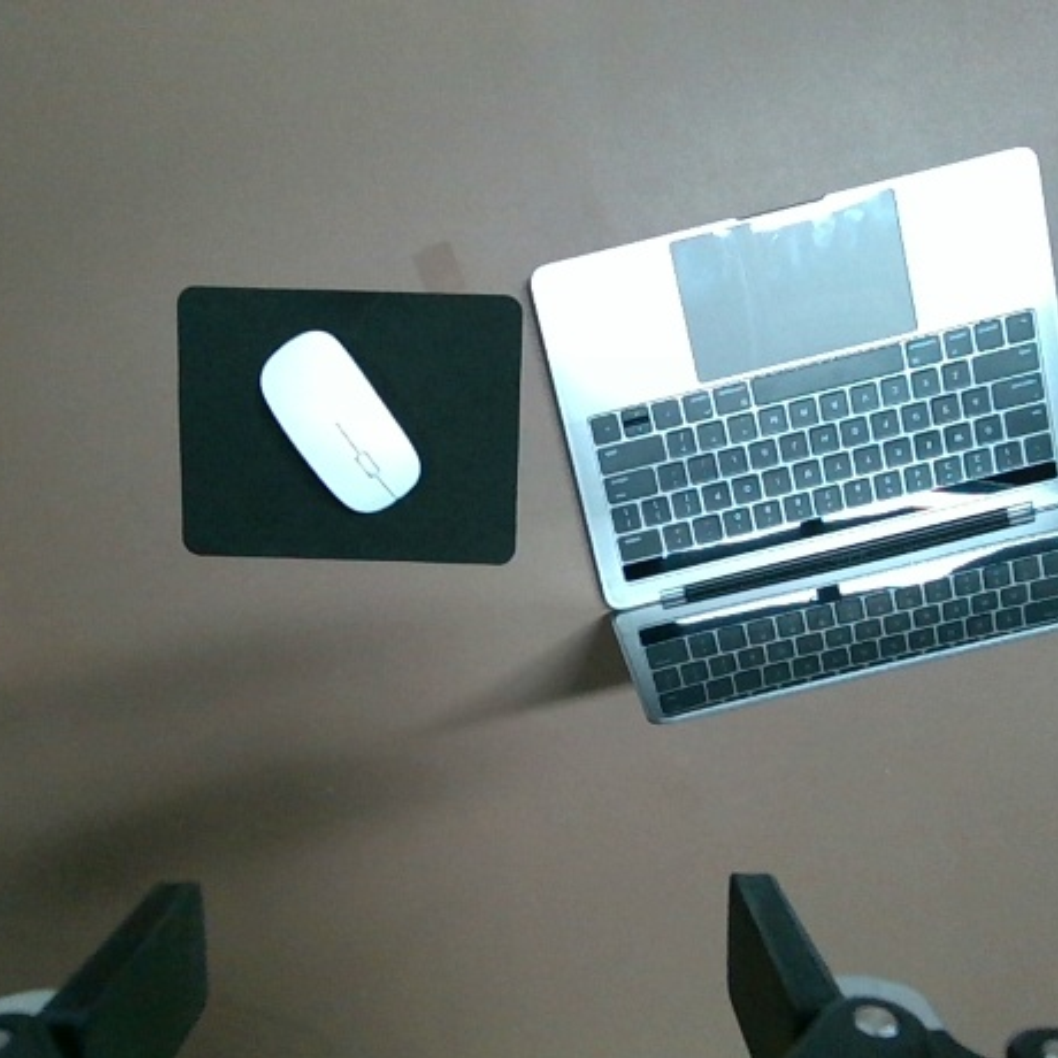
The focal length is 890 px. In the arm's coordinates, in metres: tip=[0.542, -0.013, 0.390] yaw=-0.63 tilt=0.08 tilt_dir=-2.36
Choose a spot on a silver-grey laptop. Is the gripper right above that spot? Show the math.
Silver-grey laptop: pixel (819, 392)
Where the gripper would land: (518, 554)
Gap right in the picture ≈ 0.182 m
Gap up in the picture ≈ 0.097 m
Picture right, in the arm's axes = (cos(yaw), sin(yaw)) = (cos(-0.63), sin(-0.63)) = (0.808, -0.589)
Picture up, in the arm's axes = (-sin(yaw), cos(yaw)) = (0.589, 0.808)
Move = gap right * picture right + gap up * picture up = 0.182 * (0.808, -0.589) + 0.097 * (0.589, 0.808) = (0.204, -0.029) m
Target = tip + move = (0.542, -0.013) + (0.204, -0.029) = (0.746, -0.042) m
Length of the move = sqrt(0.204^2 + (-0.029)^2) = 0.206 m
Lined up (within 0.02 m)? 0.206 >= 0.02, so no
